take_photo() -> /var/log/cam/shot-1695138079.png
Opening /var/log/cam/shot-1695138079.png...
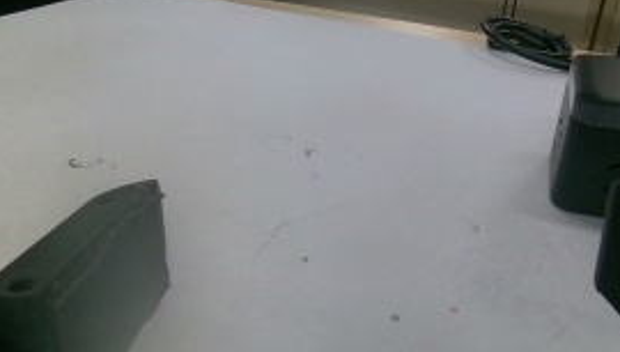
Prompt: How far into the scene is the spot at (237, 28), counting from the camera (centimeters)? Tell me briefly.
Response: About 48.2 centimetres.

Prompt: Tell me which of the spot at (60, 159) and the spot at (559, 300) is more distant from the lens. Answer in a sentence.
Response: The spot at (60, 159), it's more distant.

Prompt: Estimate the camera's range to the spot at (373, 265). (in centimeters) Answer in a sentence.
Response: The spot at (373, 265) sits about 20.2 centimetres away.

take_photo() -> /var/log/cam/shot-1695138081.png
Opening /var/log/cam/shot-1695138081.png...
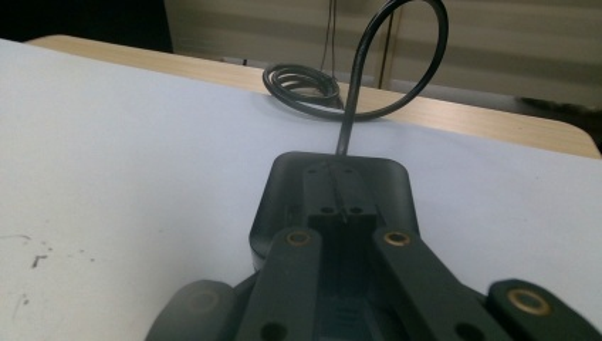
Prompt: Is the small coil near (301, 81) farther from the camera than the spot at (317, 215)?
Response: yes

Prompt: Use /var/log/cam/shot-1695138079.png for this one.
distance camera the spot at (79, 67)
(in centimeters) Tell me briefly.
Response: Close to 40.8 centimetres.

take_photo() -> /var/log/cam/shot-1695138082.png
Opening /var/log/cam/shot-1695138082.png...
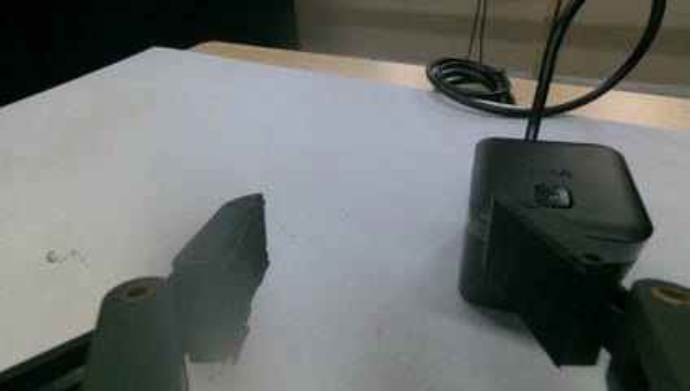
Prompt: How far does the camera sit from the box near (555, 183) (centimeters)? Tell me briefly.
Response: About 14.1 centimetres from the camera.

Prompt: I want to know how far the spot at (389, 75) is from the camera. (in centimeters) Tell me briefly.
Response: Roughly 42.2 centimetres from the viewpoint.

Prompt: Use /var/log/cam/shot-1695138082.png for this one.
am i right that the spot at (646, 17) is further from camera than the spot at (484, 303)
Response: yes

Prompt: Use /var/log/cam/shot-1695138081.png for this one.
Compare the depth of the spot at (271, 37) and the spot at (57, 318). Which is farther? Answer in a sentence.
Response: The spot at (271, 37) is further.

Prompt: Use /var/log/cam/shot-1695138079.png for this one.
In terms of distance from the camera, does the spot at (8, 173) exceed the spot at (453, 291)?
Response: yes

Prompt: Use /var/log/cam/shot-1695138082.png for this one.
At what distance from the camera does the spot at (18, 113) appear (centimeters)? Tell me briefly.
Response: Roughly 42.1 centimetres from the viewpoint.

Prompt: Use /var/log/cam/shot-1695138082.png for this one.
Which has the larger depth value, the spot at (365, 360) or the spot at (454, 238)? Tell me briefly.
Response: Looks like the spot at (454, 238).

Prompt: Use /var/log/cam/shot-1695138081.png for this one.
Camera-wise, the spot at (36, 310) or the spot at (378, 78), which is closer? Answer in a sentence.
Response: The closer one is the spot at (36, 310).

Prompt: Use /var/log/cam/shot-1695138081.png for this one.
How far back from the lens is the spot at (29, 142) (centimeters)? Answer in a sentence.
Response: It's 25.0 centimetres away.

